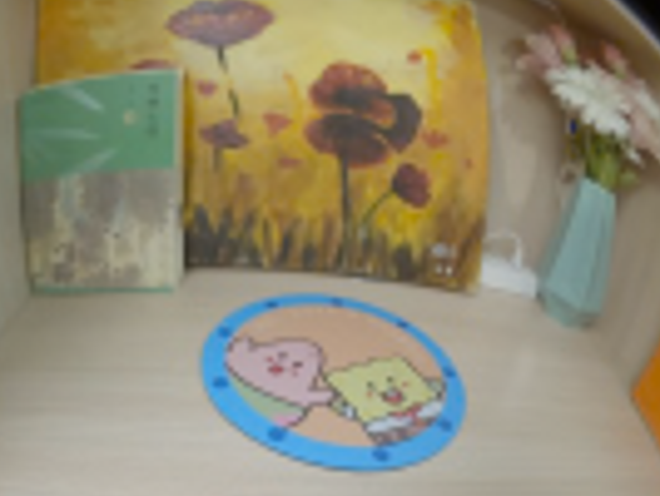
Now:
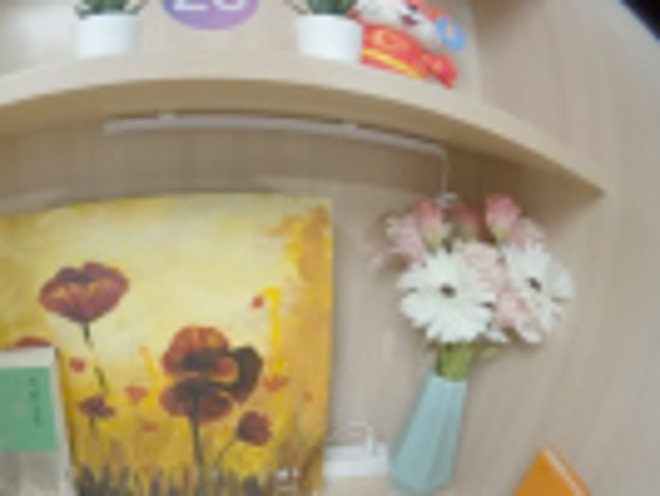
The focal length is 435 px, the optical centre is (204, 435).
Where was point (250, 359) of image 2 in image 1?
[409, 108]
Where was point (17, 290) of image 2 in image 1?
[140, 20]
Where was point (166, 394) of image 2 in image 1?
[312, 126]
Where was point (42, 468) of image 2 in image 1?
[147, 193]
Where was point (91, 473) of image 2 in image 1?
[206, 217]
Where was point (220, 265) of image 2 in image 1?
[373, 18]
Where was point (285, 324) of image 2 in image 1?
[442, 85]
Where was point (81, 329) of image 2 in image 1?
[215, 53]
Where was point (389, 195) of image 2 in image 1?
[517, 26]
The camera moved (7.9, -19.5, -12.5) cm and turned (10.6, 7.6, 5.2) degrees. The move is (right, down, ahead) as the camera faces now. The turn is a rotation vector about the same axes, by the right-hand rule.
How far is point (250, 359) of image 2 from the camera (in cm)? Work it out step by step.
Same point in image 1: (409, 108)
Lens distortion: too large to triangulate
Depth by eye ≈ 51.1 cm
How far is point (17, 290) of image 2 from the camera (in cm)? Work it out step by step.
Same point in image 1: (140, 20)
Lens distortion: too large to triangulate
Depth by eye ≈ 46.8 cm
